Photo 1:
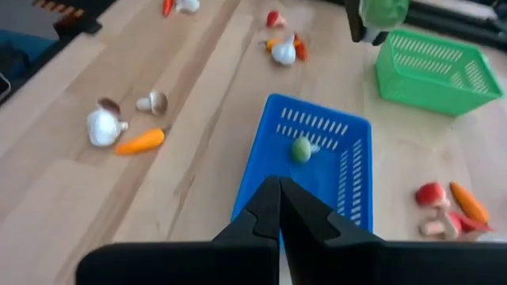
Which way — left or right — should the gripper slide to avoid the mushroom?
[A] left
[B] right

[B] right

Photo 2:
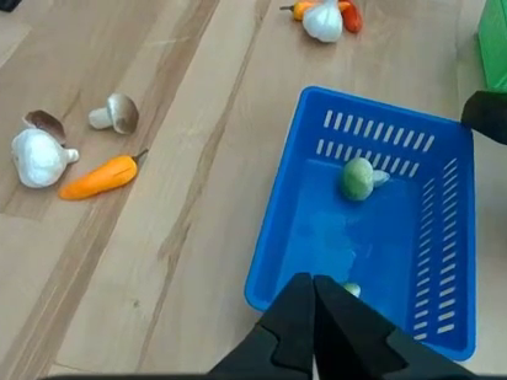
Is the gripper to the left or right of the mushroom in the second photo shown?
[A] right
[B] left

[A] right

